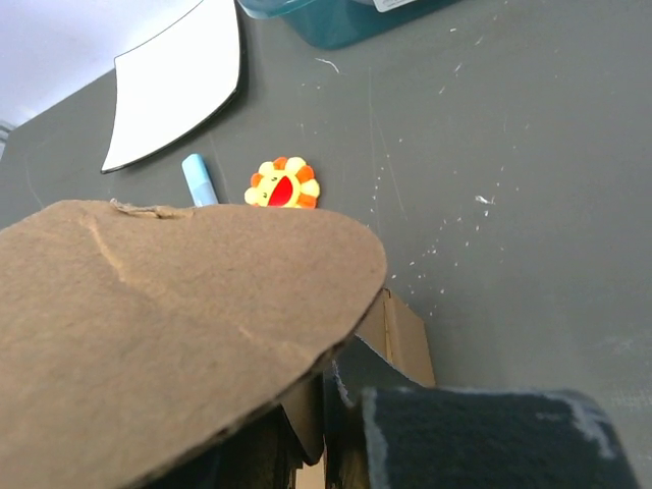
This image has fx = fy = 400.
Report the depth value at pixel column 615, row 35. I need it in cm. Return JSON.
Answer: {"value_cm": 26.9}
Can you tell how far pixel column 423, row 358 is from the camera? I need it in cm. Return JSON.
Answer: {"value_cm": 24.0}
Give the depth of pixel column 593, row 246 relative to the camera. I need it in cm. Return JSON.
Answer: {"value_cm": 23.5}
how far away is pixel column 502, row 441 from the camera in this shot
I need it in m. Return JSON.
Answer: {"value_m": 0.031}
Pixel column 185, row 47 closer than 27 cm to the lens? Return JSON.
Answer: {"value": false}
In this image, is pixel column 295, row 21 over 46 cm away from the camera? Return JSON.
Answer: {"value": false}
